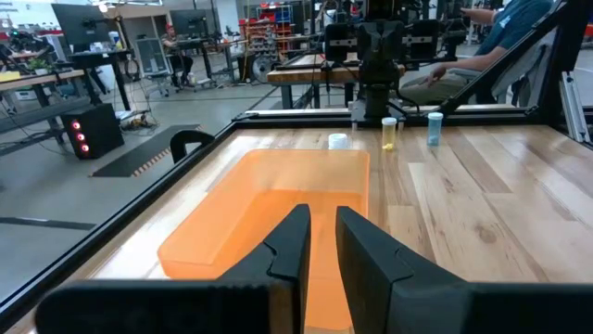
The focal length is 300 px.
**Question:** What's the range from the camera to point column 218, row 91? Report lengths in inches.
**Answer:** It's about 192.5 inches away.

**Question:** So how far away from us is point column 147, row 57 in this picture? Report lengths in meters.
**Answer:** Around 4.452 meters.

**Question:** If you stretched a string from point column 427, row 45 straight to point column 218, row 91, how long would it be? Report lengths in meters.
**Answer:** 4.764 meters or so.

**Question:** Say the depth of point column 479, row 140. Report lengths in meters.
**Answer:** About 0.605 meters.

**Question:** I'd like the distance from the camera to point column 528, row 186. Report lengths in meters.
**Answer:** About 0.437 meters.

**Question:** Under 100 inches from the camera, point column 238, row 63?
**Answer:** no

